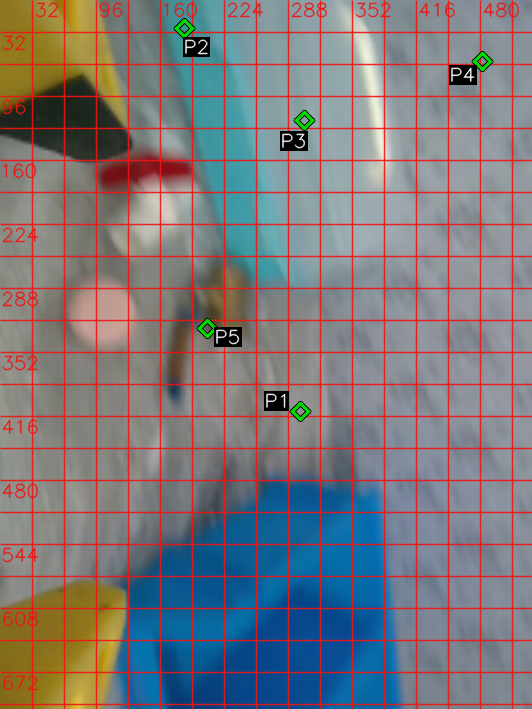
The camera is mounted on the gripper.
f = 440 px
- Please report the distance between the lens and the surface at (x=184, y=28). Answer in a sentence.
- From where the picture was taken, the surface at (x=184, y=28) is about 34.1 cm away.
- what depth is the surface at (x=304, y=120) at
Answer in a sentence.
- The camera sees the surface at (x=304, y=120) at a depth of 31.2 cm.
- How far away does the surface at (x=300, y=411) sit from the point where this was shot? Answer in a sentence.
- The image puts the surface at (x=300, y=411) at a depth of 50.4 cm.
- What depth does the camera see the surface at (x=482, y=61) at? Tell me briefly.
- The depth of the surface at (x=482, y=61) is 39.2 cm.
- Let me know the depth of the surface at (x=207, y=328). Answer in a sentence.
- From where the picture was taken, the surface at (x=207, y=328) is about 39.4 cm away.
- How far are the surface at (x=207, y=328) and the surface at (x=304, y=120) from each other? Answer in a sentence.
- The direct distance between the surface at (x=207, y=328) and the surface at (x=304, y=120) works out to 18.5 cm.
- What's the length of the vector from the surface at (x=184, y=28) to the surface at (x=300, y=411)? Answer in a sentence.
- In the real scene, the surface at (x=184, y=28) and the surface at (x=300, y=411) are separated by 37.7 cm, point to point.
